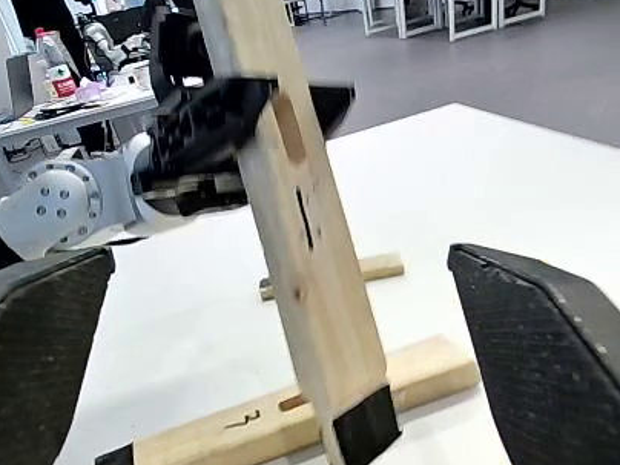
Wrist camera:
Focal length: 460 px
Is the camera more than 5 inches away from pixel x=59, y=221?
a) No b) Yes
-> b
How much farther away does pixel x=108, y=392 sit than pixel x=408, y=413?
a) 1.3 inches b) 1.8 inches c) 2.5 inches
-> c
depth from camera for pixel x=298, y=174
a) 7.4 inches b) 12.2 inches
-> a
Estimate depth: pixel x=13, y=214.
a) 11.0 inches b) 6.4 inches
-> a
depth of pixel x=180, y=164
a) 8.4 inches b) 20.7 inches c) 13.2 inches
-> a
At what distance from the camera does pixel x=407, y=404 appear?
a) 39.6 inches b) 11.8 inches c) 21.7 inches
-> b
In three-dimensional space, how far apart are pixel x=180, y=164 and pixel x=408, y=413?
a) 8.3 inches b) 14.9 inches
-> a
